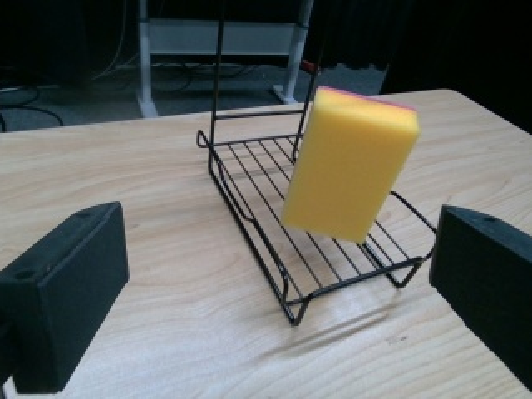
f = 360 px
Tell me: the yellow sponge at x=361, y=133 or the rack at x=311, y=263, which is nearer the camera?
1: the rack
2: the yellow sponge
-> 2
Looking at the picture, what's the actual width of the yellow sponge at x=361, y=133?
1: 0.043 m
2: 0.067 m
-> 2
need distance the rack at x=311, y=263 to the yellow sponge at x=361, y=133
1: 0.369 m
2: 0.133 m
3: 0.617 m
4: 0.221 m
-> 2
